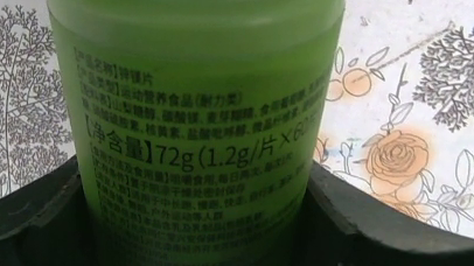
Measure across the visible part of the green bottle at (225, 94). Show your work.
True size ≈ 4.4 cm
Edge pixels: (64, 94), (325, 94)
Size in the image = 325 − 64 = 261 px
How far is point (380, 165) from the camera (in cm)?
20.3
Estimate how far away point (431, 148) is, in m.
0.197
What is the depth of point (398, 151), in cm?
19.9
